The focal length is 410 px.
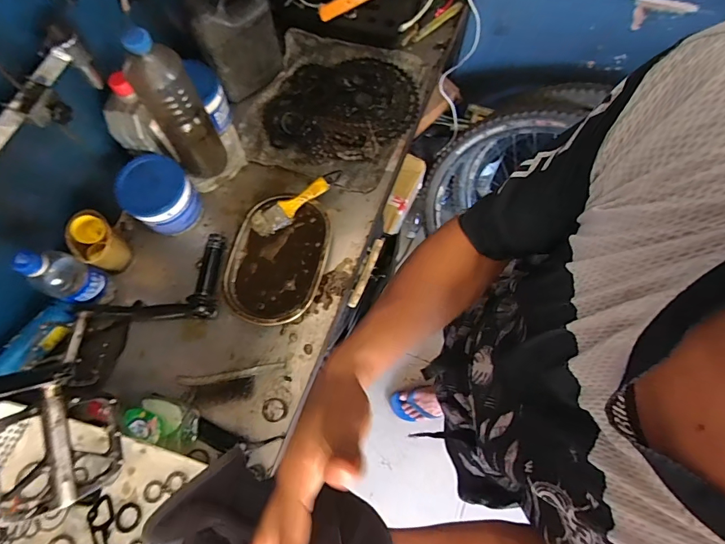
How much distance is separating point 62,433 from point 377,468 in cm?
115.4

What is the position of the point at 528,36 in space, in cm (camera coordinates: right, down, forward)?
(41.9, -59.3, 104.1)

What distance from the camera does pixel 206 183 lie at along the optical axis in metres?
0.731

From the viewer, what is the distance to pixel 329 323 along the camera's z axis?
651 mm

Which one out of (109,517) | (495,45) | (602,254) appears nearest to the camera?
(602,254)

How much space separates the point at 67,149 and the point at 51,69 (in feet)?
0.418

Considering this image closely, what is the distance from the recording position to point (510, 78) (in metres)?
1.190

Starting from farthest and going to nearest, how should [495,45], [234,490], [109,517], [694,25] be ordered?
[495,45] → [694,25] → [109,517] → [234,490]

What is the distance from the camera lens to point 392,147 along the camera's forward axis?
29.28 inches

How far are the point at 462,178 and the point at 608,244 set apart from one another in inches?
45.36

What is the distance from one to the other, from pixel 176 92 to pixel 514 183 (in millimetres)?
466

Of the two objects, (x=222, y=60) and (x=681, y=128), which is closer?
(x=681, y=128)

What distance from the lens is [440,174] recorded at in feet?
4.167

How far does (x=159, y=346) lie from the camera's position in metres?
0.661

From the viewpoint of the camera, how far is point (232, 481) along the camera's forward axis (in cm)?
35.1

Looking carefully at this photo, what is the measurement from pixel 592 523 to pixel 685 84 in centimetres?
25.1

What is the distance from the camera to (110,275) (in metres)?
0.681

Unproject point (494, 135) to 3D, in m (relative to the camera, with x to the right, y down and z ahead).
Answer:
(0.366, -0.381, 1.148)

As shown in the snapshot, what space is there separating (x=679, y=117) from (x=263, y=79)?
72.5 cm

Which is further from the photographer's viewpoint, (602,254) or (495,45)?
(495,45)

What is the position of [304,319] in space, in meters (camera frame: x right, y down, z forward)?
(-0.091, 0.075, 0.653)

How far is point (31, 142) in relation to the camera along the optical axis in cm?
54.8

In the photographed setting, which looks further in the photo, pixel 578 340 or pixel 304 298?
pixel 304 298
